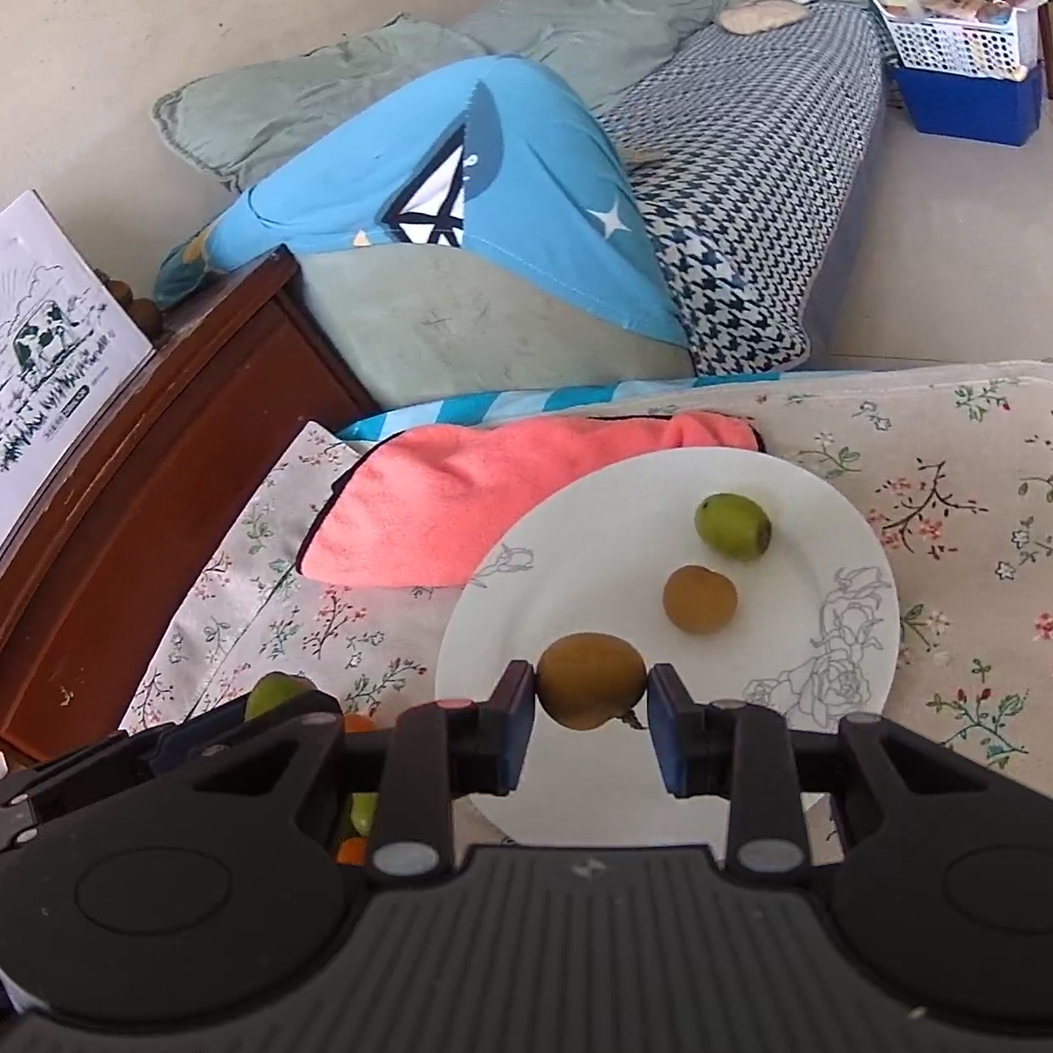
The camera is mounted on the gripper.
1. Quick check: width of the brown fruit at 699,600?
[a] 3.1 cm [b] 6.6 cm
a
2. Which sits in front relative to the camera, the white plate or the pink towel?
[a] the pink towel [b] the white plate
b
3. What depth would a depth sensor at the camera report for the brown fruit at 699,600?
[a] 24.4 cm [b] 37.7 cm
a
